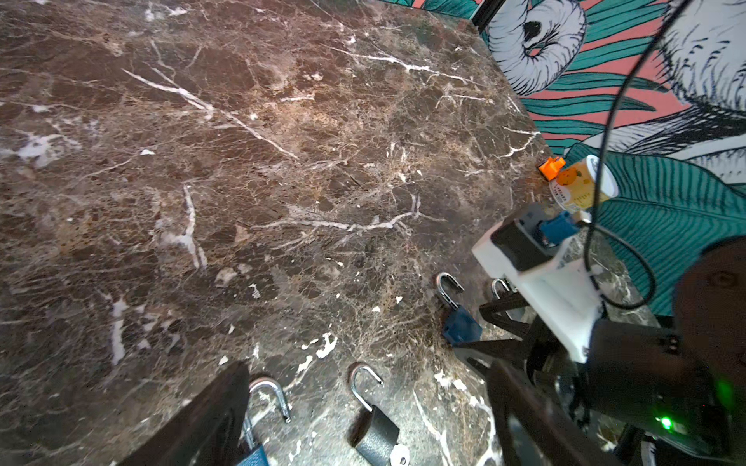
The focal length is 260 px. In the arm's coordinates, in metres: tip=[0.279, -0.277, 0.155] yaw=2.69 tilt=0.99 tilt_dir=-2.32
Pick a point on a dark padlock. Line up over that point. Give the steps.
Dark padlock: at (377, 435)
Where the gripper would land: (290, 370)
Error right in the image ~ 0.070 m
Error up in the image ~ -0.043 m
Image right, in the arm's axes = (cos(yaw), sin(yaw)) = (cos(2.69), sin(2.69)) = (-0.900, 0.436)
Image up, in the arm's axes = (-sin(yaw), cos(yaw)) = (-0.436, -0.900)
Move = error right * image right + error up * image up = 0.070 * (-0.900, 0.436) + (-0.043) * (-0.436, -0.900) = (-0.044, 0.069) m
Goal = tip + move = (0.279, -0.277) + (-0.044, 0.069) = (0.235, -0.208) m
Distance to move = sqrt((-0.044)**2 + 0.069**2) = 0.082 m
Already lined up (within 0.02 m)? 0.082 >= 0.02, so no
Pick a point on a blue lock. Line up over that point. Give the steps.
Blue lock: at (257, 384)
Where the gripper would land: (290, 370)
Error right in the image ~ -0.023 m
Error up in the image ~ -0.007 m
Image right, in the arm's axes = (cos(yaw), sin(yaw)) = (cos(2.69), sin(2.69)) = (-0.900, 0.436)
Image up, in the arm's axes = (-sin(yaw), cos(yaw)) = (-0.436, -0.900)
Move = error right * image right + error up * image up = -0.023 * (-0.900, 0.436) + (-0.007) * (-0.436, -0.900) = (0.024, -0.004) m
Goal = tip + move = (0.279, -0.277) + (0.024, -0.004) = (0.303, -0.281) m
Distance to move = sqrt(0.024**2 + (-0.004)**2) = 0.024 m
Already lined up (within 0.02 m)? 0.024 >= 0.02, so no
